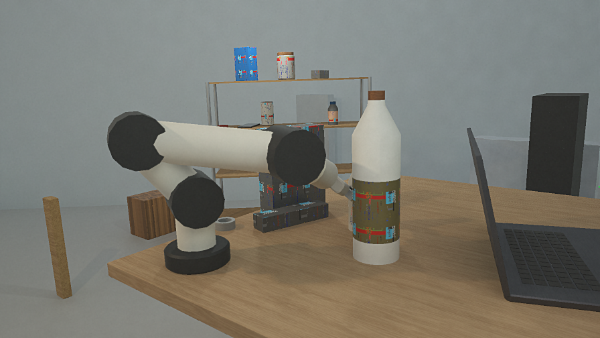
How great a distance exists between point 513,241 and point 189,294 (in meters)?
0.614

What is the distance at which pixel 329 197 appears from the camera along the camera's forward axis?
4.178ft

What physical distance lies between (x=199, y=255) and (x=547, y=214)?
2.693 feet

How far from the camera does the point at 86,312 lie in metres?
2.306

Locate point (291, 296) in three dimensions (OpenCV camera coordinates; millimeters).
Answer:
(-13, 201, 700)

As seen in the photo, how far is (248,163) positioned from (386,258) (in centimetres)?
30.7

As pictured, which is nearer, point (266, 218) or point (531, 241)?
point (531, 241)

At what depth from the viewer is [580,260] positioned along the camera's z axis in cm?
76.5

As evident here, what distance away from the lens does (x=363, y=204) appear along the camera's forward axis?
2.603 ft

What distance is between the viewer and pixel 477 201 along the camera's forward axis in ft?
3.890

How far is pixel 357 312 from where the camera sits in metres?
0.643

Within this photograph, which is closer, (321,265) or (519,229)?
(321,265)

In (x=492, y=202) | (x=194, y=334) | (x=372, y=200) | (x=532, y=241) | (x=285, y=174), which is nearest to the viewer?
(x=285, y=174)

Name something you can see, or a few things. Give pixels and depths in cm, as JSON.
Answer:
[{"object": "bottle", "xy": [376, 184], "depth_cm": 77.6}, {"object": "laptop", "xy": [542, 257], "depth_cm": 78.4}, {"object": "box", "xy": [290, 215], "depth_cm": 102.7}]

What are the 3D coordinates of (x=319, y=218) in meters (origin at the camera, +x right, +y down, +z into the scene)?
(0.048, 0.122, 1.078)

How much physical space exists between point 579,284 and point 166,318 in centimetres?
197.3

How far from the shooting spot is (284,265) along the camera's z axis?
81.7 centimetres

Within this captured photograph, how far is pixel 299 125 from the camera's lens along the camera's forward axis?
1114 millimetres
